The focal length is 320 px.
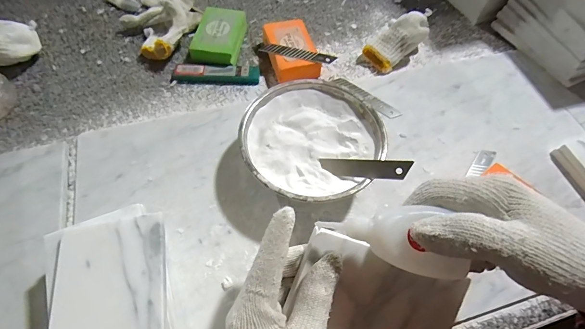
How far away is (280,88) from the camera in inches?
14.31

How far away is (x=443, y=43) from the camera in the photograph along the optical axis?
20.04 inches

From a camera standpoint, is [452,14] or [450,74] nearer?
[450,74]

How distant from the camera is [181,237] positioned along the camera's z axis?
323 millimetres

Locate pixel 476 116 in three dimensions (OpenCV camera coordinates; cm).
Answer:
(24.2, -6.3, 42.3)

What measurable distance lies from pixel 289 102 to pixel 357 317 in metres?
0.228

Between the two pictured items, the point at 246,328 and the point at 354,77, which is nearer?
the point at 246,328

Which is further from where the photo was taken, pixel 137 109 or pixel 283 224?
pixel 137 109

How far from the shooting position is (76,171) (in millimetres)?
358

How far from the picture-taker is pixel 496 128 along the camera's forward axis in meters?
0.414

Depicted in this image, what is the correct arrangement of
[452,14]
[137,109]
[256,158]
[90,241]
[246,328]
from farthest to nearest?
[452,14] > [137,109] > [256,158] > [90,241] > [246,328]

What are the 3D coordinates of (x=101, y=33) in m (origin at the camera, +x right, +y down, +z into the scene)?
(-0.286, -0.196, 0.484)

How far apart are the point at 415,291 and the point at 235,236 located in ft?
0.566

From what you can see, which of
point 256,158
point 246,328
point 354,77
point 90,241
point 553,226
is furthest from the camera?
point 354,77

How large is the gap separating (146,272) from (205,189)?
4.92 inches

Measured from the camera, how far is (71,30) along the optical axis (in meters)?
0.486

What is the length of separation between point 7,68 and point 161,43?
0.213 meters

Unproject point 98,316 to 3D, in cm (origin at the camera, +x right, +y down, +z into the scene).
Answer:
(-13.3, 10.4, 22.1)

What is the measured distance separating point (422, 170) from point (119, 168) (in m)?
0.342

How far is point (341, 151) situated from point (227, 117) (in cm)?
15.3

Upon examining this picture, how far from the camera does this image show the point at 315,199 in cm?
29.2

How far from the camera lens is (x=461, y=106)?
432 mm

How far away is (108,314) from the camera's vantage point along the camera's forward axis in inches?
8.73
